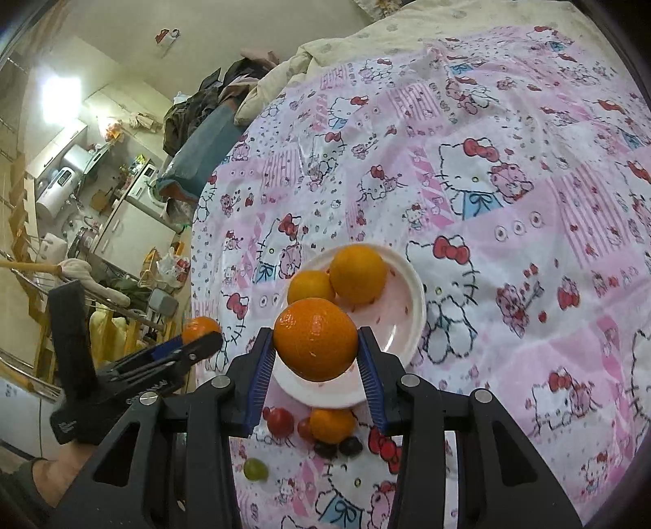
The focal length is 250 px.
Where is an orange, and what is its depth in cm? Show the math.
Location: (315, 337)
Endpoints: (285, 309), (346, 369)
Apparent size = sqrt((346 - 285)**2 + (369 - 309)**2) = 86 px
Physical size ~ 3.9 cm
Depth = focal length * physical size / apparent size = 250 * 3.9 / 86 = 11.3 cm
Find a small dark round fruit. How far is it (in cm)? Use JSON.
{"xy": [351, 447], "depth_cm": 20.7}
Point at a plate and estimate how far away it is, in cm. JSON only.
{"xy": [396, 318], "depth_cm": 25.3}
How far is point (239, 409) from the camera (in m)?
0.07
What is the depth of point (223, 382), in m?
0.08
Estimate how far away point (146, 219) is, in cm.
217.5
